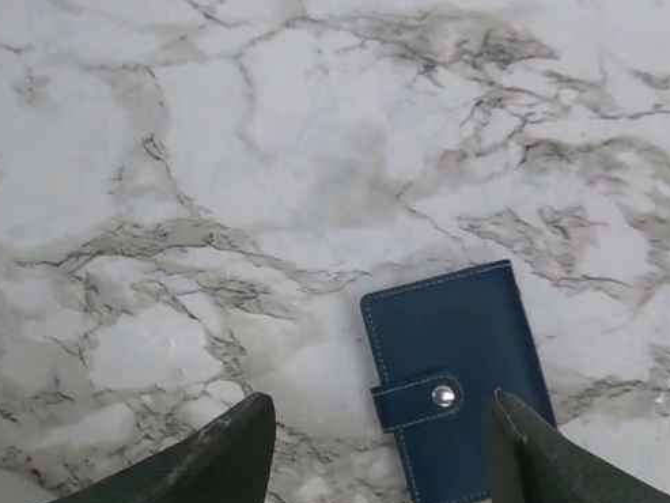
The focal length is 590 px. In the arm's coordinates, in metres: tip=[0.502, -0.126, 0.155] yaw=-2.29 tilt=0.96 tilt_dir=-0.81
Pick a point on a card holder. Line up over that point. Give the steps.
Card holder: at (446, 325)
Where the gripper would land: (358, 394)
Error right in the image ≈ 0.040 m
Error up in the image ≈ 0.032 m
Image right, in the arm's axes = (cos(yaw), sin(yaw)) = (cos(-2.29), sin(-2.29)) = (-0.659, -0.752)
Image up, in the arm's axes = (-sin(yaw), cos(yaw)) = (0.752, -0.659)
Move = error right × image right + error up × image up = 0.040 × (-0.659, -0.752) + 0.032 × (0.752, -0.659) = (-0.002, -0.051) m
Target = tip + move = (0.502, -0.126) + (-0.002, -0.051) = (0.500, -0.177) m
Length of the move = √((-0.002)² + (-0.051)²) = 0.051 m
Lined up to begin with (within 0.02 m)? 0.051 ≥ 0.02, so no
